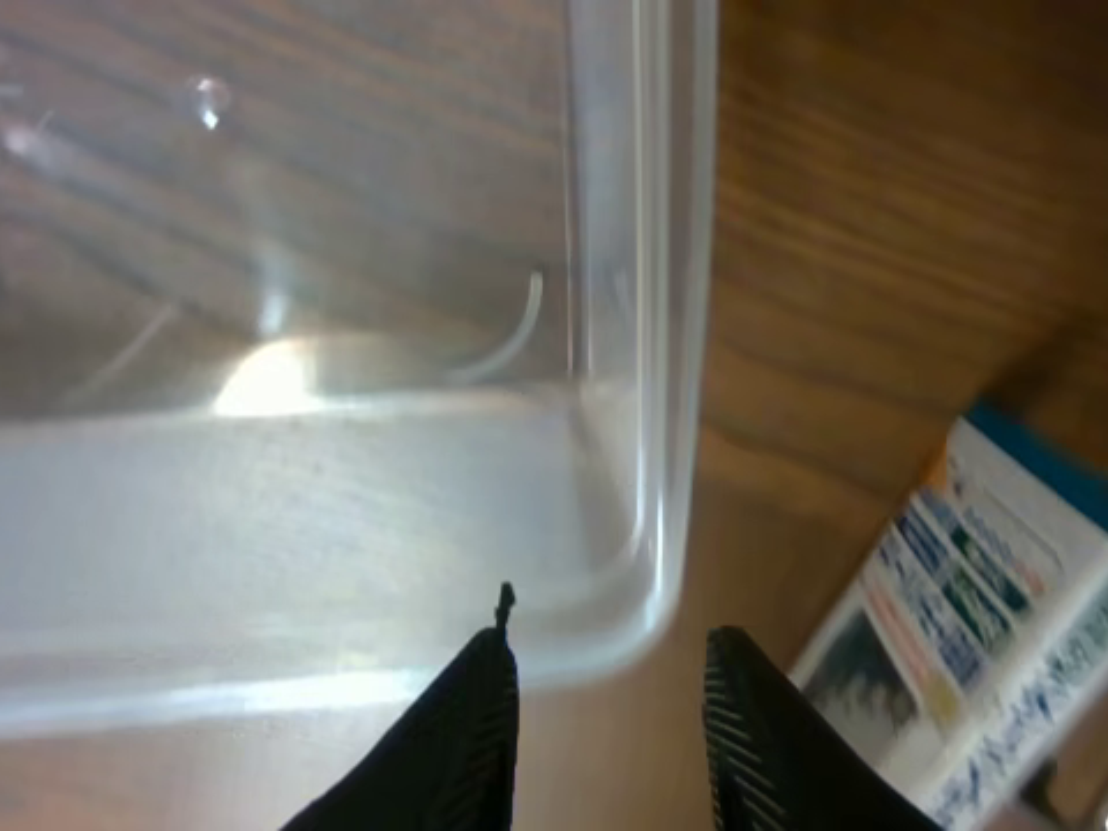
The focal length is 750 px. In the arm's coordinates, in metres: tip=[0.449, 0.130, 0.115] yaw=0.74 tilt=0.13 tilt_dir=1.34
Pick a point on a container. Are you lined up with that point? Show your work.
Container: at (294, 243)
Where the gripper would land: (561, 381)
Error right in the image ~ -0.068 m
Error up in the image ~ 0.039 m
Image right, in the arm's axes = (cos(yaw), sin(yaw)) = (cos(0.74), sin(0.74)) = (0.738, 0.674)
Image up, in the arm's axes = (-sin(yaw), cos(yaw)) = (-0.674, 0.738)
Move = error right * image right + error up * image up = -0.068 * (0.738, 0.674) + 0.039 * (-0.674, 0.738) = (-0.076, -0.017) m
New position = tip + move = (0.449, 0.130) + (-0.076, -0.017) = (0.373, 0.113) m
Distance to move = sqrt((-0.076)**2 + (-0.017)**2) = 0.078 m
Lined up (within 0.02 m)? 0.078 >= 0.02, so no
